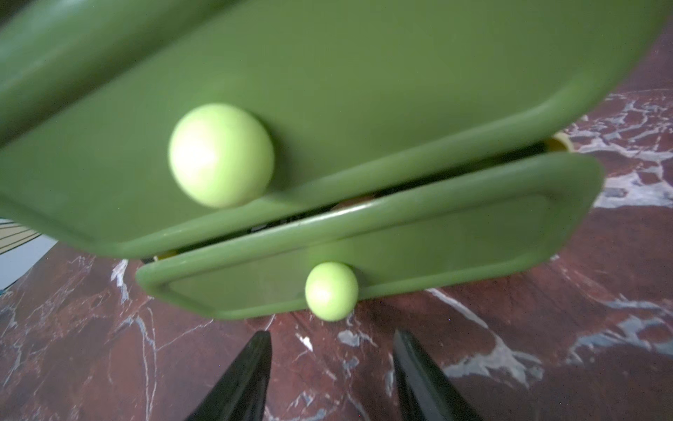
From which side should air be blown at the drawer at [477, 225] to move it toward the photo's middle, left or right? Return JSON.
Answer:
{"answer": "right"}
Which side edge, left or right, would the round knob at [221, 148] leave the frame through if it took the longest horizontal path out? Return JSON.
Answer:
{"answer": "right"}
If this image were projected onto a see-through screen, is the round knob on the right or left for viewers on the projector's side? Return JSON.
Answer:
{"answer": "left"}
